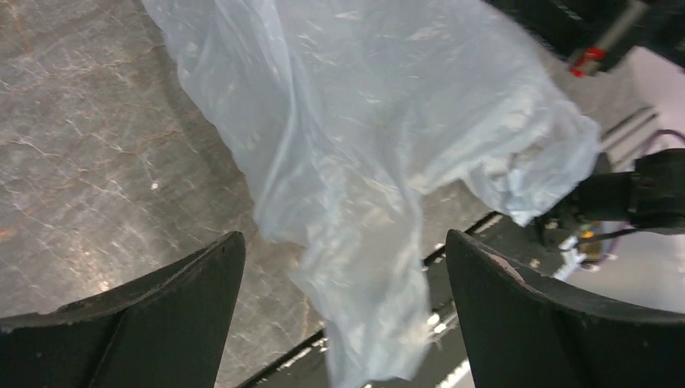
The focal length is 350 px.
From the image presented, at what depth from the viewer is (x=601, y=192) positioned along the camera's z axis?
42.6 centimetres

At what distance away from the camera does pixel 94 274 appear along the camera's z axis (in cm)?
22.4

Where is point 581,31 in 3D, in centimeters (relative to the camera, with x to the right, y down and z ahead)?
(15.1, -10.6, 22.4)

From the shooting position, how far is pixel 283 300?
11.11 inches

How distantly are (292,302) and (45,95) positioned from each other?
0.219 meters

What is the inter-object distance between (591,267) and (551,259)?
9.3cm

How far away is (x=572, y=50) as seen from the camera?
230 millimetres

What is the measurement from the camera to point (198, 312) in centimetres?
10.2

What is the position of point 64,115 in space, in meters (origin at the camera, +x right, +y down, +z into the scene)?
(-0.181, -0.051, 0.220)

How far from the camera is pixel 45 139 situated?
0.215 metres

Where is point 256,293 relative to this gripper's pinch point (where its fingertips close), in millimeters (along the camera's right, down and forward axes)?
(-70, 58, 123)

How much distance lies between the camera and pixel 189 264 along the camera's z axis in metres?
0.105

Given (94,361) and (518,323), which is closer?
(94,361)

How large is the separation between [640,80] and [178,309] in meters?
0.783

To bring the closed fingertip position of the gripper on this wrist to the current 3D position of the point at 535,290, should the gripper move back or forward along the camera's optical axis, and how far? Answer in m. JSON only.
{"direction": "back", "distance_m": 0.065}

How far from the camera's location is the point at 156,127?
0.802ft

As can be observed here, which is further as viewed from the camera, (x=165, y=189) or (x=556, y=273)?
(x=556, y=273)

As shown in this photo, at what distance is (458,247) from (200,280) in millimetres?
90

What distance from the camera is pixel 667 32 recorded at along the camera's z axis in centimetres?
19.1

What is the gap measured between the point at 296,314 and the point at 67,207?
6.95 inches

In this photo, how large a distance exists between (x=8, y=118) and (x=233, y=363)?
0.216 m

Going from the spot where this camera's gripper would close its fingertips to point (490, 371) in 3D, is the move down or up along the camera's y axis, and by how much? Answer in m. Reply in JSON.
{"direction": "down", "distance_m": 0.034}

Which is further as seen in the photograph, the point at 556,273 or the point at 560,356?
the point at 556,273

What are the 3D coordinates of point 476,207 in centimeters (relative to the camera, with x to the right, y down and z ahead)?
(14.3, 1.4, 39.1)

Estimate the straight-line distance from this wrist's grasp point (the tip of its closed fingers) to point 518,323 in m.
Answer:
0.078

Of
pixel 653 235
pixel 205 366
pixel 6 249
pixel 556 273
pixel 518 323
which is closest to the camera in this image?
pixel 518 323

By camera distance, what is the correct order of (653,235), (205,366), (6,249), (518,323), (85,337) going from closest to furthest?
1. (85,337)
2. (518,323)
3. (205,366)
4. (6,249)
5. (653,235)
